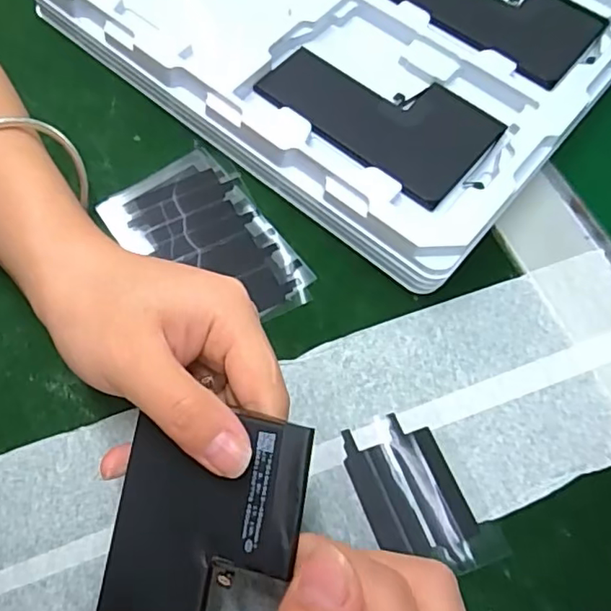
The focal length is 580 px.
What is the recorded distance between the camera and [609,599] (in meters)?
0.242

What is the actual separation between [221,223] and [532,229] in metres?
0.153

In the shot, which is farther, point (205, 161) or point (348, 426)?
point (205, 161)

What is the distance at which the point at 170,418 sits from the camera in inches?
6.89

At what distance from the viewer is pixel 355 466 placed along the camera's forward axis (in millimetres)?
248

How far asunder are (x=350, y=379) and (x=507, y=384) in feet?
0.224

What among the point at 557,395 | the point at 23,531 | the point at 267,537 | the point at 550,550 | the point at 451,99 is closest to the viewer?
the point at 267,537

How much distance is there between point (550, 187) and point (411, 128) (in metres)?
0.080

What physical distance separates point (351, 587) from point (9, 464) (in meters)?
0.153

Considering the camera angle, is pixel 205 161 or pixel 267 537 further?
pixel 205 161

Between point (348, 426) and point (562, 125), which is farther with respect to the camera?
point (562, 125)

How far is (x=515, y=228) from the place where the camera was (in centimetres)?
30.0

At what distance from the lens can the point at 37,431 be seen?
0.755ft

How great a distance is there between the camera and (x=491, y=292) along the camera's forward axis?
0.288 m

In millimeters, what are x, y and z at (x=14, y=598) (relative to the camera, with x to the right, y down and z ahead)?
(-110, 109, 207)

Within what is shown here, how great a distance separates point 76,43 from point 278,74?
0.124 m

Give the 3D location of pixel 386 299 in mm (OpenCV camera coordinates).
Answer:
(35, -4, 278)

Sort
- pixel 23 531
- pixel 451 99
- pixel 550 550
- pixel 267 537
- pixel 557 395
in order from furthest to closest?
1. pixel 451 99
2. pixel 557 395
3. pixel 550 550
4. pixel 23 531
5. pixel 267 537

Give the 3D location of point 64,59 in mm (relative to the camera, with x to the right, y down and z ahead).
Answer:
(-141, -144, 311)

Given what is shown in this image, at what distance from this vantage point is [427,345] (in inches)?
10.74

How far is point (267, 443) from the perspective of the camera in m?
0.182

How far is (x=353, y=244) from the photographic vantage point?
281 millimetres

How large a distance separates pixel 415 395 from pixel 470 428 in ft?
0.084
